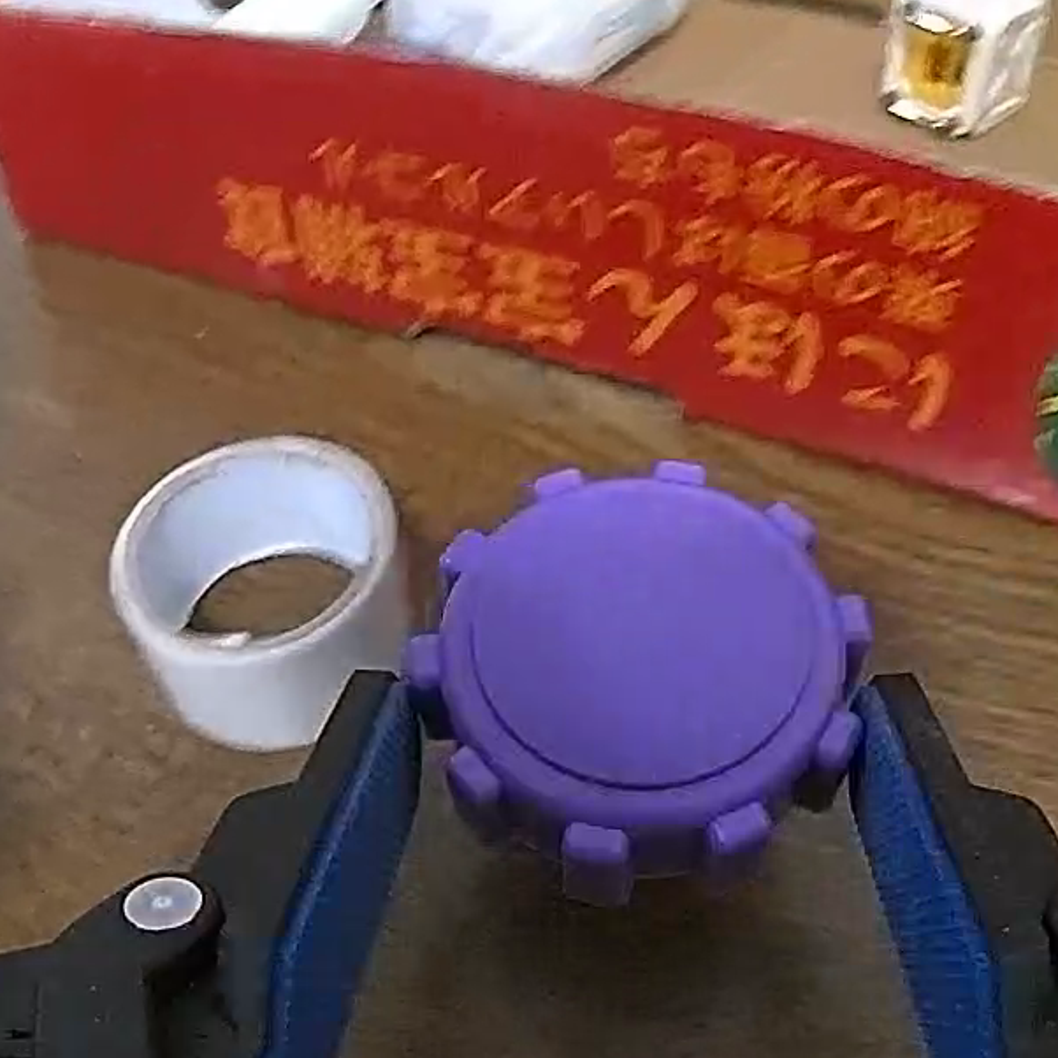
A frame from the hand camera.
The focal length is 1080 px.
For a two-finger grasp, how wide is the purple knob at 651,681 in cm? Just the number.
5.0
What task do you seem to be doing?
You seem to be gripping a round purple object with your two jaws, either to pick it up or to put it down.
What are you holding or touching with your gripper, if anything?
A round purple object with knobs around its edge
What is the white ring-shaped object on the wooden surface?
A roll of tape
